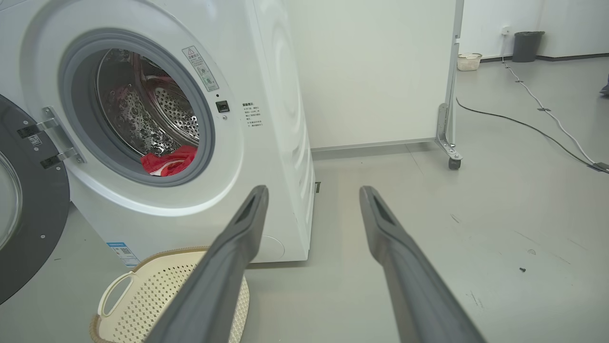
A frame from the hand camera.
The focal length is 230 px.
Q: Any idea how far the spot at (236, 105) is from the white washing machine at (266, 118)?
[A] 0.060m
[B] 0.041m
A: A
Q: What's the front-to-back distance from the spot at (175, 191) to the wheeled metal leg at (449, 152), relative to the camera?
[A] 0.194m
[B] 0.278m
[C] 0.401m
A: C
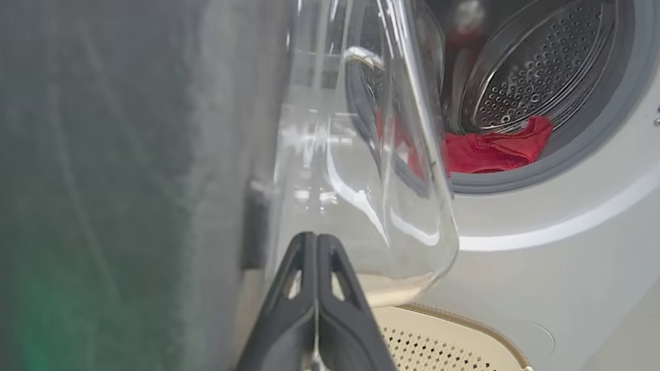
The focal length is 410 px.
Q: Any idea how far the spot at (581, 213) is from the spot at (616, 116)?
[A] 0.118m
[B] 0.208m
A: A
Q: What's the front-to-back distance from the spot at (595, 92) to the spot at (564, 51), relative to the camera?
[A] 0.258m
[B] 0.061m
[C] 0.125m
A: A
